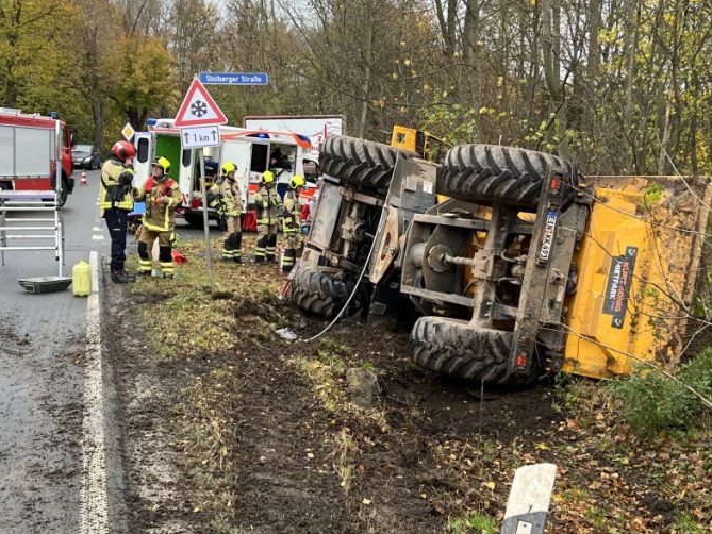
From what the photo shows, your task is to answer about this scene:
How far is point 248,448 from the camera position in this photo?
5.02 meters

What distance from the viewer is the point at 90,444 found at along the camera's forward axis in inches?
198

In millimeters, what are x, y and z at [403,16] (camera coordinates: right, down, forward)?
(1101, -5843, 19501)

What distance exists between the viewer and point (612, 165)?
10.3 meters

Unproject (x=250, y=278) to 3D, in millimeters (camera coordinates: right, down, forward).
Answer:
(-1510, 162, 11673)

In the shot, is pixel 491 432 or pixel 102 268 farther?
pixel 102 268

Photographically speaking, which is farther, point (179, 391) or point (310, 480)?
point (179, 391)

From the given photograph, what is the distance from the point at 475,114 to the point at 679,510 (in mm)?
8019

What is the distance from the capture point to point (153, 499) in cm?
425

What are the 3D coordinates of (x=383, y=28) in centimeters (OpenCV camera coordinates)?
(69, -612, 2140)

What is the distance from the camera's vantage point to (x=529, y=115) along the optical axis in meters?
12.3

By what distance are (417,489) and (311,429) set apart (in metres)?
1.04

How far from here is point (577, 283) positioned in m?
6.68

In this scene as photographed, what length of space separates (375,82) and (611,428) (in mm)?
15852

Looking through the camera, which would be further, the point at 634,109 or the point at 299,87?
the point at 299,87

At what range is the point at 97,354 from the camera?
716cm

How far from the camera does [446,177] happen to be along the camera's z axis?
6.69m

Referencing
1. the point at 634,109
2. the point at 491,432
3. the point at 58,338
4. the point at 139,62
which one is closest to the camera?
the point at 491,432

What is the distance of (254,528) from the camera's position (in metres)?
3.95

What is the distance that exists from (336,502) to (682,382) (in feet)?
9.06

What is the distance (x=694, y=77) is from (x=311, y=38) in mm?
15694

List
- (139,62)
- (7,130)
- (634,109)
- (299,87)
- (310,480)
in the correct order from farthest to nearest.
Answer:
1. (139,62)
2. (299,87)
3. (7,130)
4. (634,109)
5. (310,480)

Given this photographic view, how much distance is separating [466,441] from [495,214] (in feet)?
6.31
